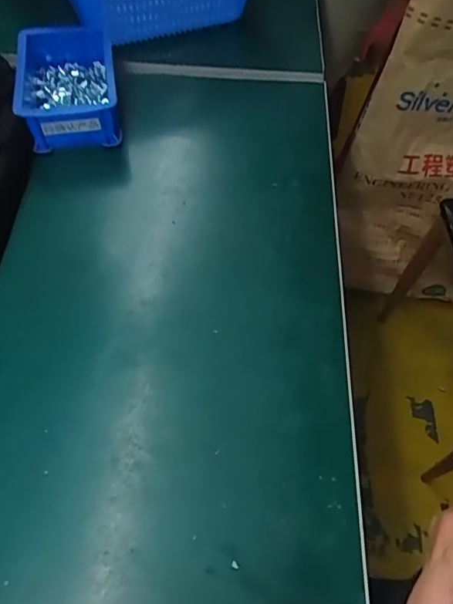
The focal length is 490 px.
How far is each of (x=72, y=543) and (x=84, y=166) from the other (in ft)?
1.21

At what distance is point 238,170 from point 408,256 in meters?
0.95

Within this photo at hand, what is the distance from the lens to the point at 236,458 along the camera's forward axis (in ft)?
1.15

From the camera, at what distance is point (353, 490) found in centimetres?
34.1

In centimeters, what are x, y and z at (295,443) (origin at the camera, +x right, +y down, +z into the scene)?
(5.1, 10.5, 36.0)

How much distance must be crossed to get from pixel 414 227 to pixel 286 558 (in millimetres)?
1100

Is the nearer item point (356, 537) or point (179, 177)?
point (356, 537)

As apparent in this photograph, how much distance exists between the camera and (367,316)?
1.43m

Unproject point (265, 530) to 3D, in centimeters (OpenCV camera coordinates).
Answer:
(2.6, 15.2, 32.5)

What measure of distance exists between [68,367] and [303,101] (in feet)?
1.23

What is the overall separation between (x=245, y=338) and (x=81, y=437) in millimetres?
145

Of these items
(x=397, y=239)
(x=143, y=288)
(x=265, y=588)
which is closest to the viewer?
(x=265, y=588)

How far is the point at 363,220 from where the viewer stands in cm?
127.4

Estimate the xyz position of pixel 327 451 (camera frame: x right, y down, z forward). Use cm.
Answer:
(7.4, 10.9, 35.5)

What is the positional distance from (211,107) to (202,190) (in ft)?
0.44

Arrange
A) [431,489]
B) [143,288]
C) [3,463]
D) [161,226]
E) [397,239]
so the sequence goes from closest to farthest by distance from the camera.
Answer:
[3,463]
[143,288]
[161,226]
[431,489]
[397,239]

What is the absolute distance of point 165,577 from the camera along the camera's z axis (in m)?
0.31

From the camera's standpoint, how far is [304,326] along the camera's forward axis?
0.41 m

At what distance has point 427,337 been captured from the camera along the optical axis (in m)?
1.42

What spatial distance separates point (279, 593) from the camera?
0.30 meters

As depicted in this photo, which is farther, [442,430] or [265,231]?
[442,430]

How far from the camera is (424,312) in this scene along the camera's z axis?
140.5 cm
